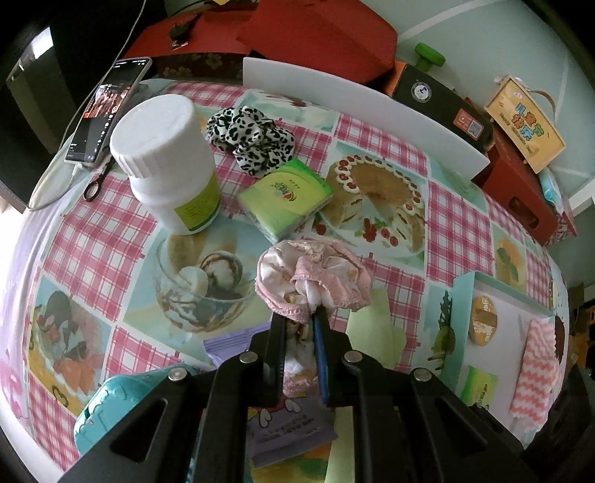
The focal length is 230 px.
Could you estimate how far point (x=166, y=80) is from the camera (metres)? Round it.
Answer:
Depth: 0.23 metres.
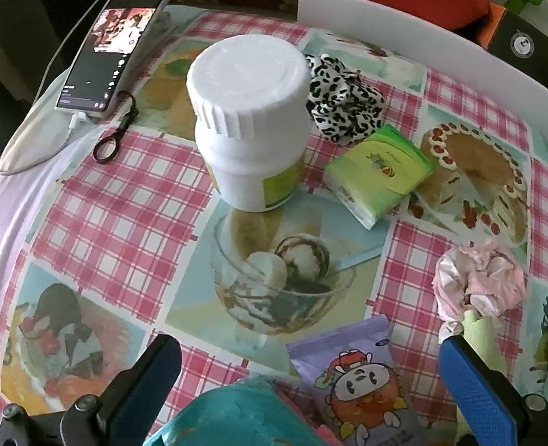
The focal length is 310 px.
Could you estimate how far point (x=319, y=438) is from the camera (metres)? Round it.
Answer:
Depth: 0.08 metres.
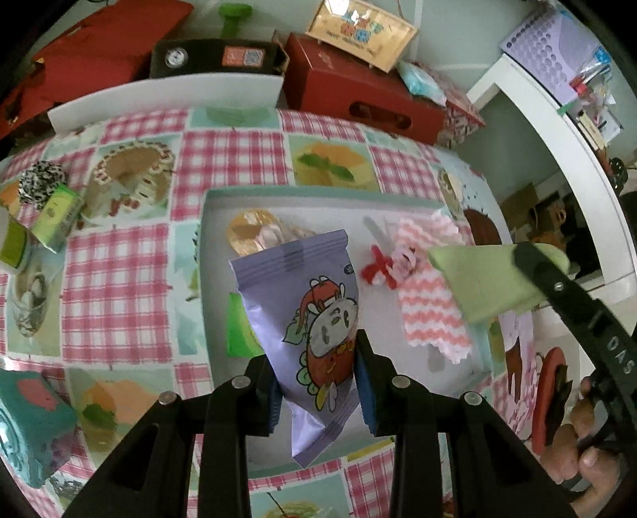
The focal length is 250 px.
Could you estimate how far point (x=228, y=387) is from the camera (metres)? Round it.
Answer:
Depth: 0.07 metres.
